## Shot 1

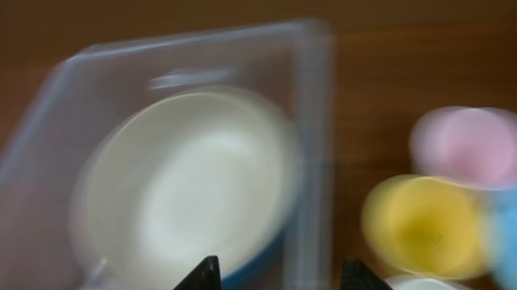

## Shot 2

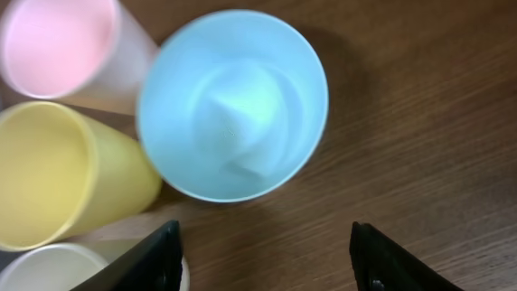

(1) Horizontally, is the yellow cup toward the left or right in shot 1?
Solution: right
